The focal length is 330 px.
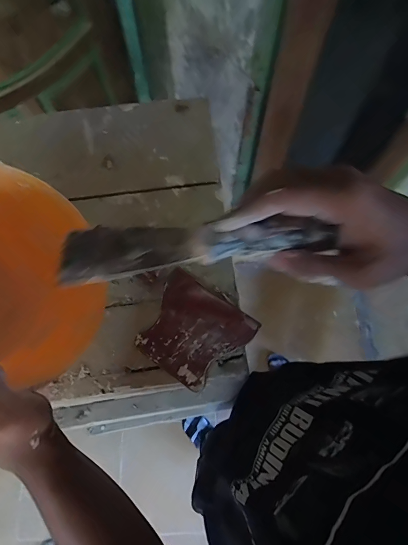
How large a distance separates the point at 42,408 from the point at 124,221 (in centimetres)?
24.7

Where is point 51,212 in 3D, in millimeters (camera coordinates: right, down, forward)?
(-132, -52, 282)

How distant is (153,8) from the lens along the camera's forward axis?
496 mm

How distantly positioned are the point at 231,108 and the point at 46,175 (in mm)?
412

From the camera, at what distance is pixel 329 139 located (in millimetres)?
917

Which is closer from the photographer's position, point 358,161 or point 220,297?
point 220,297

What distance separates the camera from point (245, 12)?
0.497m

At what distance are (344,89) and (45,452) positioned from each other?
2.808ft

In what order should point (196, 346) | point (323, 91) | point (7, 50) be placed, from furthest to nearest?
point (7, 50), point (323, 91), point (196, 346)

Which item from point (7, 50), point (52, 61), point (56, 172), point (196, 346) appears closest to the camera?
point (196, 346)

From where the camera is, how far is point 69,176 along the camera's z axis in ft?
1.465

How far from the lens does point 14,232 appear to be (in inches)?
12.11

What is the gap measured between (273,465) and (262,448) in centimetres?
3.8

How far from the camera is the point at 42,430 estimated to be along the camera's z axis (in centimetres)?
21.7

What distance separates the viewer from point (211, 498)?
1.515 feet

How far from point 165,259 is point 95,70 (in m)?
1.173

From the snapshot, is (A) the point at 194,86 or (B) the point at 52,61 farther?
(B) the point at 52,61

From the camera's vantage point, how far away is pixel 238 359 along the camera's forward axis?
0.368 meters

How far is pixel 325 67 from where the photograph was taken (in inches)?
27.81

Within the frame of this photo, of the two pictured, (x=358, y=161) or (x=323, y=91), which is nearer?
(x=323, y=91)

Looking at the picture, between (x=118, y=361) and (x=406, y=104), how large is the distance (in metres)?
0.787

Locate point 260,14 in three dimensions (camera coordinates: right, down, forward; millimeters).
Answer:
(87, -398, 504)

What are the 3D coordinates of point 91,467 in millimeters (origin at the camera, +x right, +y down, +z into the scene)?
(-98, 170, 284)
